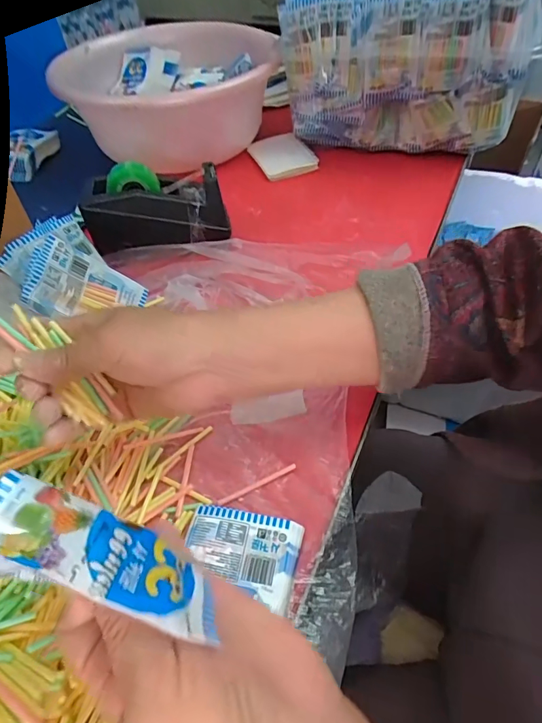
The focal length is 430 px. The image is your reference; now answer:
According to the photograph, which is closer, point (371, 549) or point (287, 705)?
point (287, 705)

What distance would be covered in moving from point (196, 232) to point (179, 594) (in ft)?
1.277

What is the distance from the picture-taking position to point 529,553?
31.7 centimetres

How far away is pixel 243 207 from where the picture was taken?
1.852ft

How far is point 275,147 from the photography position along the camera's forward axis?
26.14 inches

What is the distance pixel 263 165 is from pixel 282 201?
104 millimetres

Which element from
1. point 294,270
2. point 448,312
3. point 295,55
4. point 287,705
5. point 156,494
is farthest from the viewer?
point 295,55

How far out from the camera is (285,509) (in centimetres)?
30.8

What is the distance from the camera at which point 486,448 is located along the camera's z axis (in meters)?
0.404

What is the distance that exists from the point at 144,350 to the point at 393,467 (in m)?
0.294

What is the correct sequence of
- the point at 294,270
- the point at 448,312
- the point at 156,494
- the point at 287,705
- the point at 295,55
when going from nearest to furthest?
the point at 287,705 < the point at 448,312 < the point at 156,494 < the point at 294,270 < the point at 295,55

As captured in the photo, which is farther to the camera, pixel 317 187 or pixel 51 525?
pixel 317 187

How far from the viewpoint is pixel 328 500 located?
0.300m

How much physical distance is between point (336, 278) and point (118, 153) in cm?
38.8

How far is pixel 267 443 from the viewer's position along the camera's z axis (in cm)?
34.3

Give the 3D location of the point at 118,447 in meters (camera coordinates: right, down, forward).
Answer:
(-0.120, 0.068, 0.340)

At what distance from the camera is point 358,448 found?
0.332 meters

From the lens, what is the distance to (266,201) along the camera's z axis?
57.5 cm

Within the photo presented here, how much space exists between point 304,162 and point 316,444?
1.487 feet

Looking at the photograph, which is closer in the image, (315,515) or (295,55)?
(315,515)

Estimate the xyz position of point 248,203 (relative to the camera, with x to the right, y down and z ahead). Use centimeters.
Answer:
(-3.0, -20.7, 56.8)

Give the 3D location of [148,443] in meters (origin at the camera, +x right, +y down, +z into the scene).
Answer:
(-0.096, 0.063, 0.337)

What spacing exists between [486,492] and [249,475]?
0.683 ft
